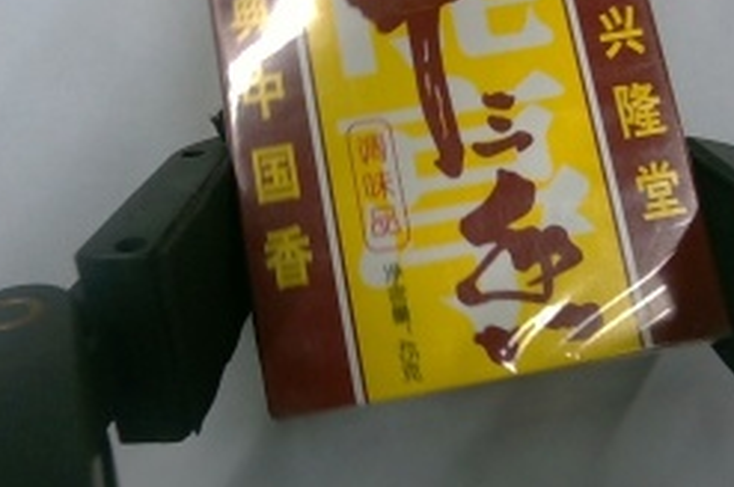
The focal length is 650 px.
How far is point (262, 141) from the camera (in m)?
0.076
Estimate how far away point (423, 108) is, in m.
0.077
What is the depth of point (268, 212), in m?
0.075
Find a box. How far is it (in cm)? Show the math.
Location: (476, 236)
Edge pixels: (229, 138), (667, 75)
Size in pixels = sqrt((667 - 229)^2 + (138 - 75)^2) = 443 px
True size ≈ 5.5 cm
Distance from the camera = focal length * true size / size in pixels = 650 * 5.5 / 443 = 8.1 cm
